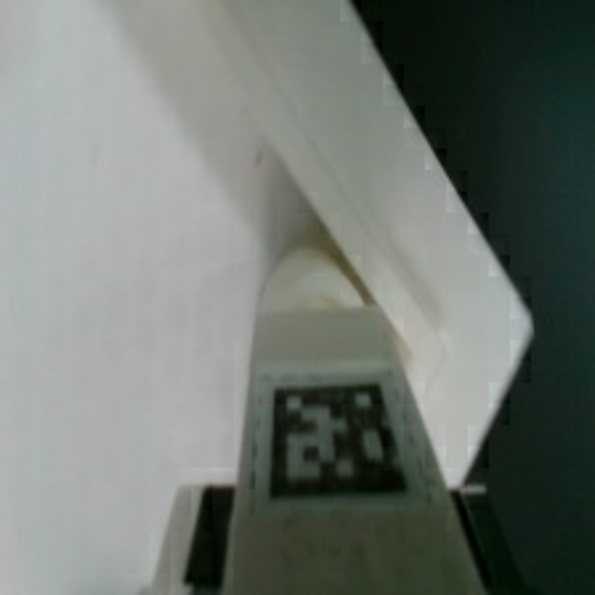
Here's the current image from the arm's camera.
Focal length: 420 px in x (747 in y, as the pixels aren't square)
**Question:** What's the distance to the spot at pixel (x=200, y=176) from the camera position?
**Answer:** 133 mm

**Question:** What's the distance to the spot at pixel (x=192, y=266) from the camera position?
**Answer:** 136 mm

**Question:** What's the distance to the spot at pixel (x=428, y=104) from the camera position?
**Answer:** 141 mm

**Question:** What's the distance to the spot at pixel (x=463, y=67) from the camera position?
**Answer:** 141 mm

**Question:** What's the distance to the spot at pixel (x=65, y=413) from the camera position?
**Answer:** 136 mm

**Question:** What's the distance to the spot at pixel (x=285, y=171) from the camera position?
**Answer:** 137 mm

